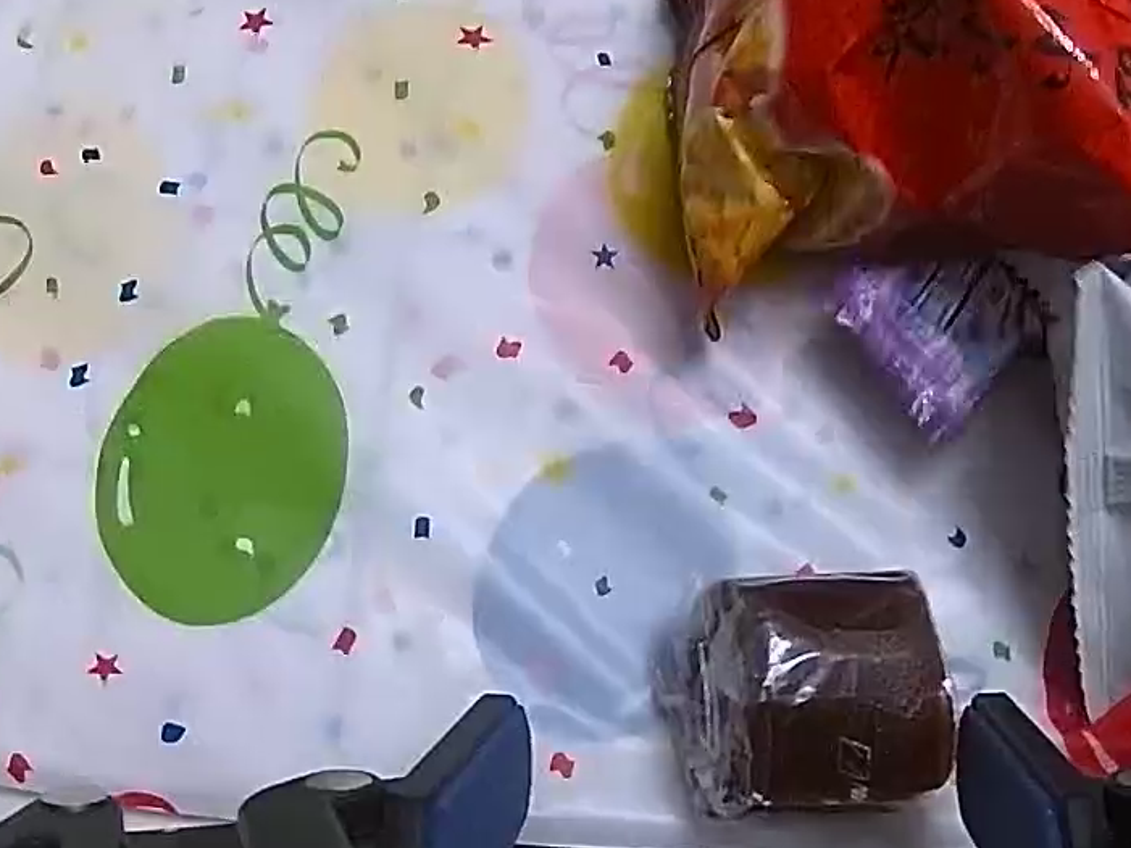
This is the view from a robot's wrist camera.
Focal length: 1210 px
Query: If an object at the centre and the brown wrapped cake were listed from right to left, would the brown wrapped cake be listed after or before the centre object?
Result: Before.
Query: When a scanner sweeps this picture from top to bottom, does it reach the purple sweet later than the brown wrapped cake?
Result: No.
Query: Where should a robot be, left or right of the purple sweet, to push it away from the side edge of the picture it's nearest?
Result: Right.
